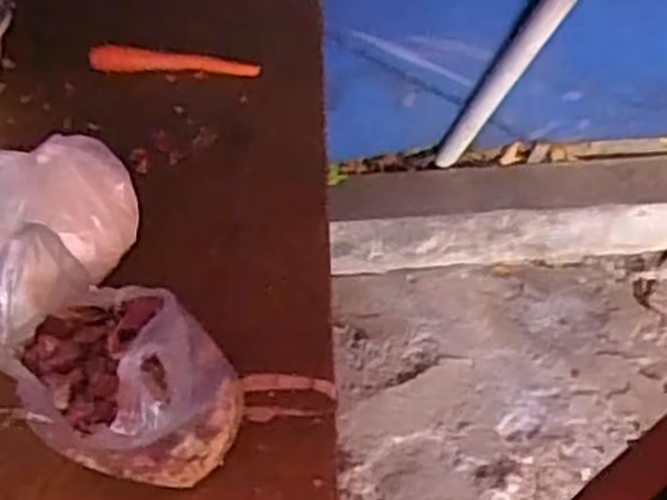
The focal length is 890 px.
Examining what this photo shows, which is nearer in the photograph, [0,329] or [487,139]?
[0,329]

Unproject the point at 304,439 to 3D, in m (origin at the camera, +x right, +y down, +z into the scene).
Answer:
(-0.023, 0.155, 0.718)

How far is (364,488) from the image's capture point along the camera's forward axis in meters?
1.501

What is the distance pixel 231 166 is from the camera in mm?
903

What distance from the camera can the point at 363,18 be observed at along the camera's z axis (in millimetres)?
1247

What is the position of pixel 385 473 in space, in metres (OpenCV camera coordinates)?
(0.089, 0.386, 1.523)

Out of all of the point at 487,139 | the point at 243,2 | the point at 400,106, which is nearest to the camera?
the point at 243,2

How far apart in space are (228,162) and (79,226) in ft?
0.694

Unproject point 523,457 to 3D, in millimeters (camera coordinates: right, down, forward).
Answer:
(331, 363, 1558)

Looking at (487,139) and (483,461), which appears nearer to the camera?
(483,461)

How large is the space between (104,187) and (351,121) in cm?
84.0

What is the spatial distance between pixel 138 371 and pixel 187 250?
1.250 feet

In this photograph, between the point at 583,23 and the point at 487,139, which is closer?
the point at 583,23

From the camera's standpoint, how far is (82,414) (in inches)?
24.80

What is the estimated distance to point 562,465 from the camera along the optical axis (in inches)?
61.11

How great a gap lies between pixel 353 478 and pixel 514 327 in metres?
0.466

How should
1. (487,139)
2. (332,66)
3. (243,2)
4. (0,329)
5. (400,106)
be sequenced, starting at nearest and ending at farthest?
(0,329) < (243,2) < (332,66) < (400,106) < (487,139)

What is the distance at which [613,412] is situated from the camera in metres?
1.617

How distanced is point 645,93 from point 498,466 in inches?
27.34

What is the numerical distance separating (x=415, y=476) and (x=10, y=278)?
3.643 ft

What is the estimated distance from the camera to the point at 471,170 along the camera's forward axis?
1.780m

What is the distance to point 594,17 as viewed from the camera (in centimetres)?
124.9

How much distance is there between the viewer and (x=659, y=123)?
5.630 ft
